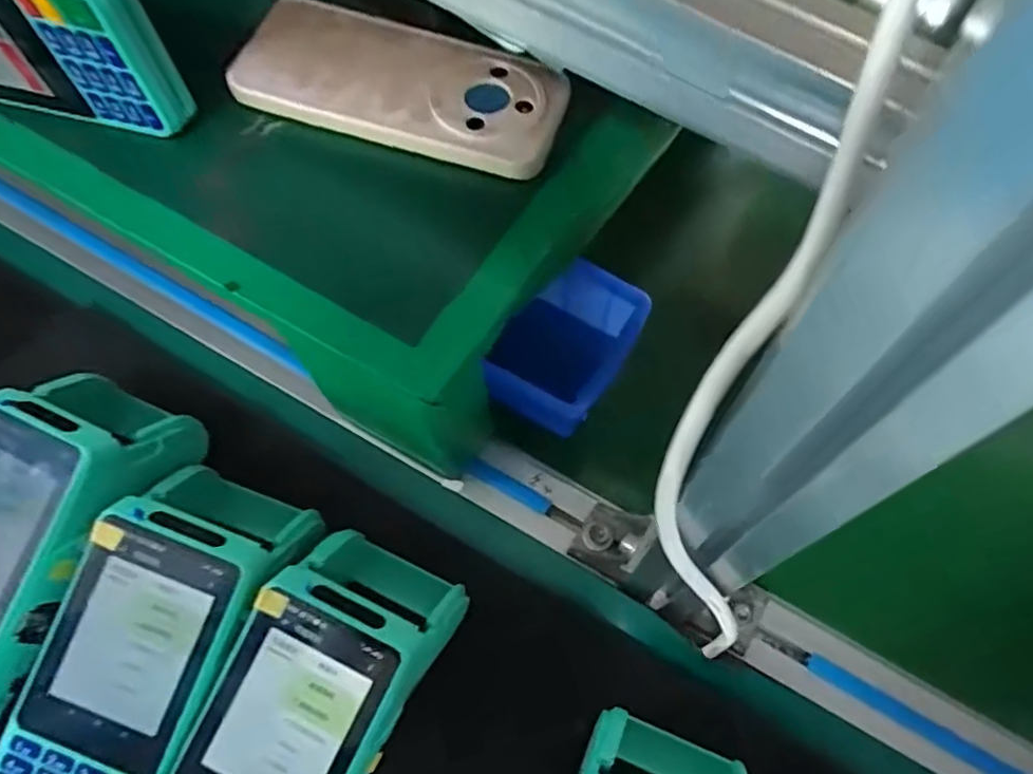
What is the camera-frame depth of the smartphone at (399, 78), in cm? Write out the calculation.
Opposite edges: (243, 44), (558, 130)
Physical size across the line of sight ≈ 17.4 cm
Size in the image = sqrt((558 - 243)^2 + (130 - 44)^2) = 327 px
Focal length ≈ 610 px
Depth = focal length * physical size / size in the image = 610 * 17.4 / 327 = 32.5 cm
